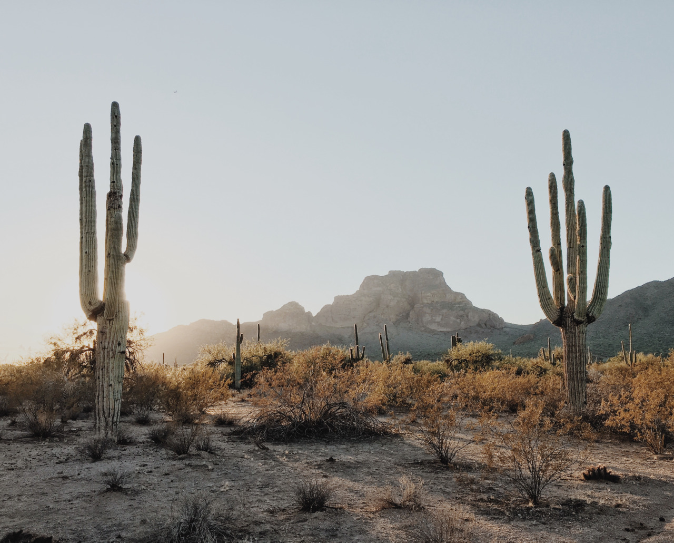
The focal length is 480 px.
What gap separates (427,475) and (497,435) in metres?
1.17

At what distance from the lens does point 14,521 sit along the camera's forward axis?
4.83m

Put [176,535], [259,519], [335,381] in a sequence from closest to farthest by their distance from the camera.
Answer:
[176,535]
[259,519]
[335,381]

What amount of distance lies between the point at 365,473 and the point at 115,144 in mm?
7905

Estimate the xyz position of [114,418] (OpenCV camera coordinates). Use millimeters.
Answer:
(-3948, 2606, 8461)

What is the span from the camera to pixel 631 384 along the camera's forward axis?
36.9 ft

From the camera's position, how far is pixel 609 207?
1114 cm

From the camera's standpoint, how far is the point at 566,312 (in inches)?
424

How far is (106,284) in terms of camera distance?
29.3ft

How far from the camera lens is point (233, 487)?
602 centimetres

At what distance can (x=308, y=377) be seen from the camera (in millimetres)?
10391

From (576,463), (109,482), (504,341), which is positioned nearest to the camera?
(109,482)

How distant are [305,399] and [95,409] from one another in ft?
12.5

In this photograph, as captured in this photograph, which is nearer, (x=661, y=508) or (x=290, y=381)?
(x=661, y=508)

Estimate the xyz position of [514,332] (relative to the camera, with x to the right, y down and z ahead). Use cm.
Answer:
(2910, 996, 7825)

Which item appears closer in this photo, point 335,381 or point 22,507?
point 22,507

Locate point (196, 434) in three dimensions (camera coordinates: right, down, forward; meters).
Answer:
(-2.33, 2.69, 7.91)

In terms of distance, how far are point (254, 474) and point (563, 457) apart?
157 inches

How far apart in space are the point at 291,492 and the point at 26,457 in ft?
14.9

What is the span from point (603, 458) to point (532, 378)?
5834 millimetres

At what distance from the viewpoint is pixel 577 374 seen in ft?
33.9

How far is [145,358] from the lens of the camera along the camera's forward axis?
1532 centimetres

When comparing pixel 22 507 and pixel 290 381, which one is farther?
pixel 290 381
